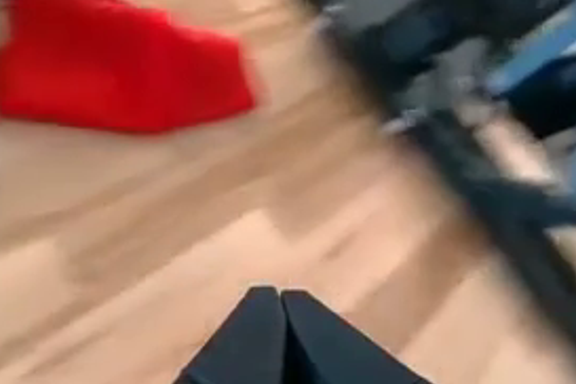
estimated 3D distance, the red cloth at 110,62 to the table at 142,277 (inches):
5.1
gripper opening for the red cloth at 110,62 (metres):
0.080
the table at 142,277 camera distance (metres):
0.366
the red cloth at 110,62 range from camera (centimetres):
40.0
